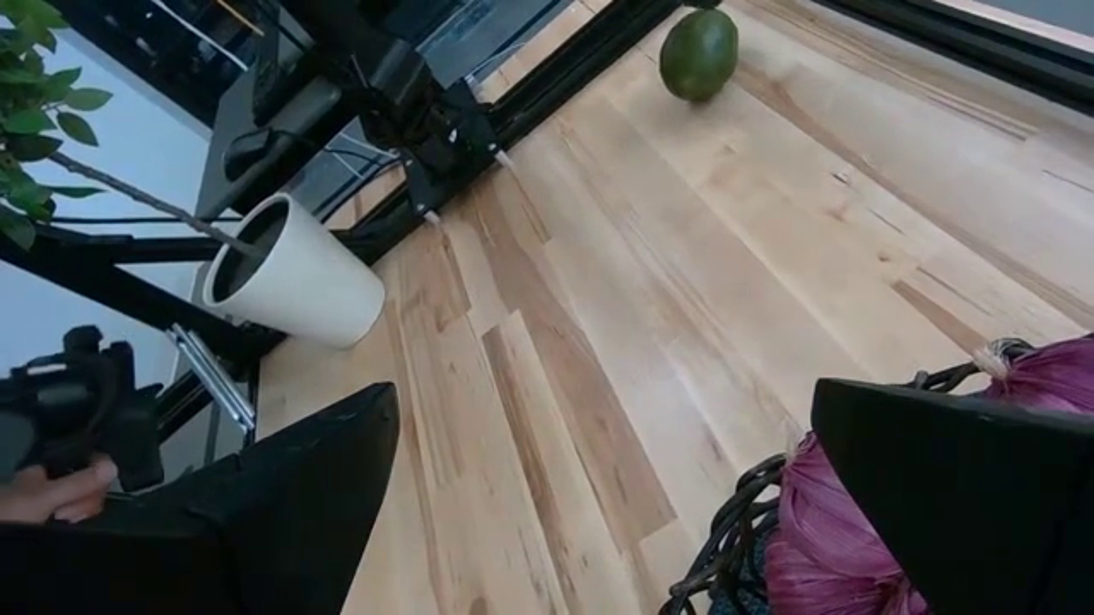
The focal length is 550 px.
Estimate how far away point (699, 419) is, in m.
0.347
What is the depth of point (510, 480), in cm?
40.4
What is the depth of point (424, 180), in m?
0.654
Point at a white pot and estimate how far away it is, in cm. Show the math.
Position in the image: (310, 296)
Endpoints: (262, 323), (336, 240)
Size in pixels = sqrt((336 - 262)^2 + (323 - 240)^2) = 111 px
True size ≈ 10.9 cm
Distance from the camera = focal length * true size / size in pixels = 550 * 10.9 / 111 = 54.0 cm
